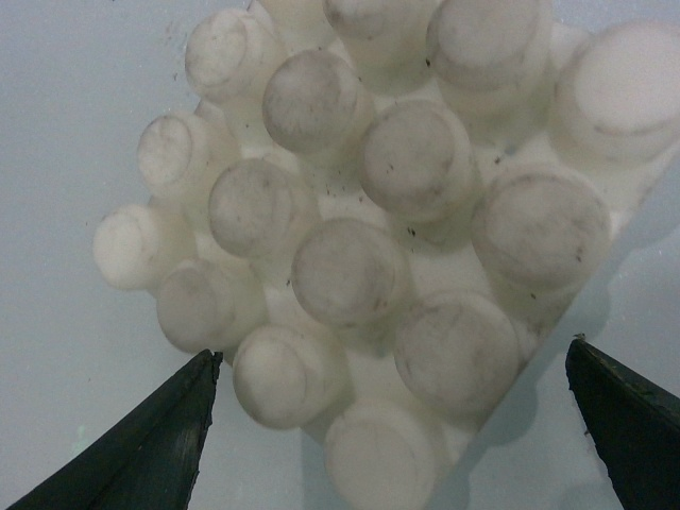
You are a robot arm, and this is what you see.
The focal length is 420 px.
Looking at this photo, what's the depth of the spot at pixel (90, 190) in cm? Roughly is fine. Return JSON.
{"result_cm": 18}
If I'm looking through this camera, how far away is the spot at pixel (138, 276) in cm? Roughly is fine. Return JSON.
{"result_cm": 13}
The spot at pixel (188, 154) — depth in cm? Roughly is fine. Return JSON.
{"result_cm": 12}
